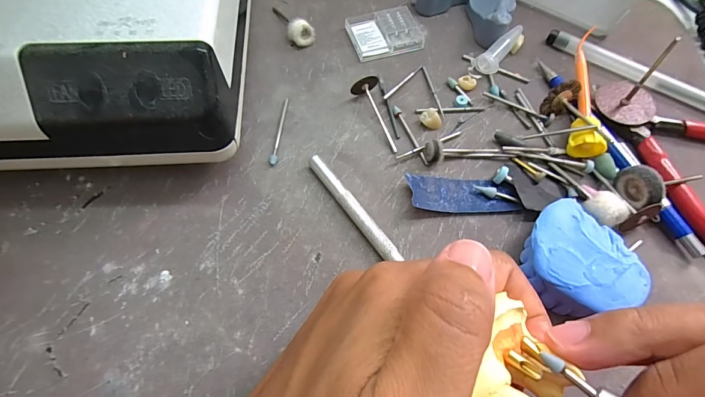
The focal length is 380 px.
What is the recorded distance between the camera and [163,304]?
0.570 feet

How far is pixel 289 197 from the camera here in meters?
0.200

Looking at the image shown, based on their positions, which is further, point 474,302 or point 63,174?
point 63,174

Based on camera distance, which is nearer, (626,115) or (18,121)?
(18,121)

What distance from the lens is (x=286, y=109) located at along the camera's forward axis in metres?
0.225

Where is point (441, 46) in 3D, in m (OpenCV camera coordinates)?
(0.059, -0.100, 0.252)

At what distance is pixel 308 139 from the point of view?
0.216 m

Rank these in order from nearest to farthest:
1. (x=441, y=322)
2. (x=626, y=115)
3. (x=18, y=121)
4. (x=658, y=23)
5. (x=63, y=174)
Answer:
(x=441, y=322), (x=18, y=121), (x=63, y=174), (x=626, y=115), (x=658, y=23)

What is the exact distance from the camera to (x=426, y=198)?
0.196 metres

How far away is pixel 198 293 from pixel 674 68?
0.323 meters

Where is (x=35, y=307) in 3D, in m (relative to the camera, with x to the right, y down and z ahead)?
(-0.141, 0.048, 0.169)

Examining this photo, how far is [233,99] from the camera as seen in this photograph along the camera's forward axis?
0.183m

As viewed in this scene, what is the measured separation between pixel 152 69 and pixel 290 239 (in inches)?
3.74

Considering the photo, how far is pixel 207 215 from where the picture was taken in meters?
0.194

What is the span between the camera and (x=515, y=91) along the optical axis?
23.7 centimetres

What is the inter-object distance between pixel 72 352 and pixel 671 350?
0.215 m

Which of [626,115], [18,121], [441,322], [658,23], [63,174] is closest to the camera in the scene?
[441,322]

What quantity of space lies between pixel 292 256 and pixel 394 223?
55 millimetres

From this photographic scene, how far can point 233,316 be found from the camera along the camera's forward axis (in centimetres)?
17.3

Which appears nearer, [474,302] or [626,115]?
[474,302]

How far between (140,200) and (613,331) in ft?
0.673

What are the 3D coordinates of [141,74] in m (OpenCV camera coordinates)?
(-0.085, -0.049, 0.153)

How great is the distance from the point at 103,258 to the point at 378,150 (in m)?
0.148
